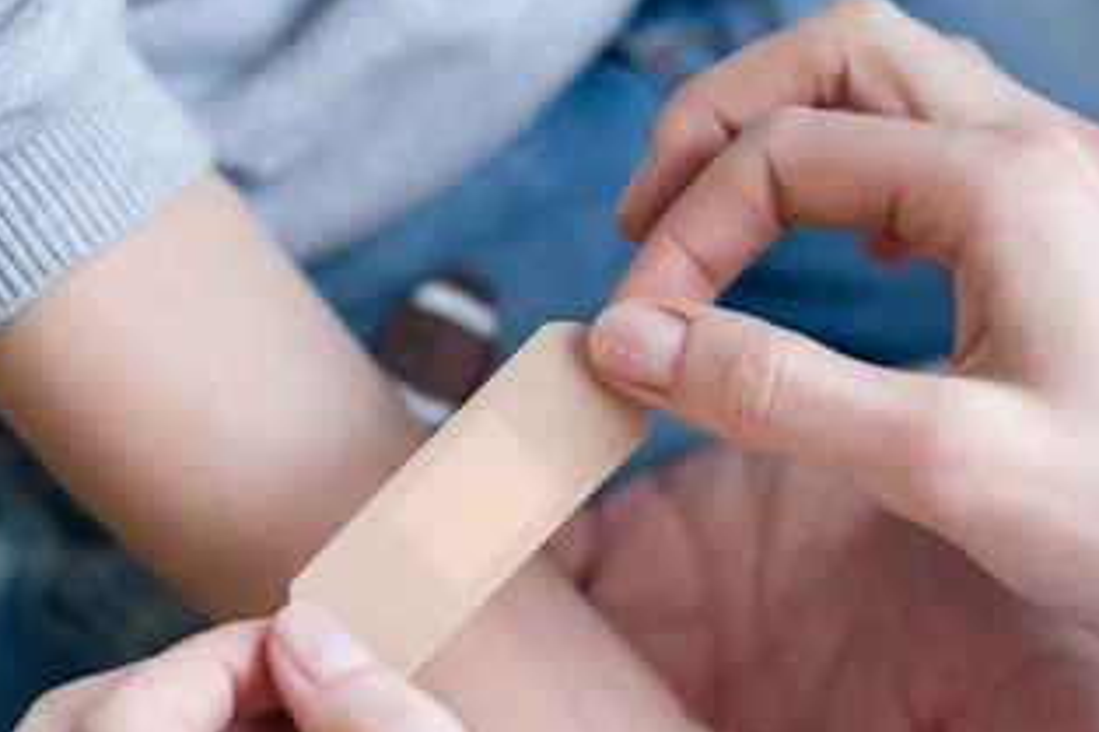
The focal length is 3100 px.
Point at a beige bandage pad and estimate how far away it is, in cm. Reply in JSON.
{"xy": [477, 502], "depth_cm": 57.2}
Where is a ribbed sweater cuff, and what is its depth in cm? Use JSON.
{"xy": [22, 208], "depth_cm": 58.5}
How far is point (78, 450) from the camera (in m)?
0.612
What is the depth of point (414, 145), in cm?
67.8
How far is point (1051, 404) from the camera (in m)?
0.546
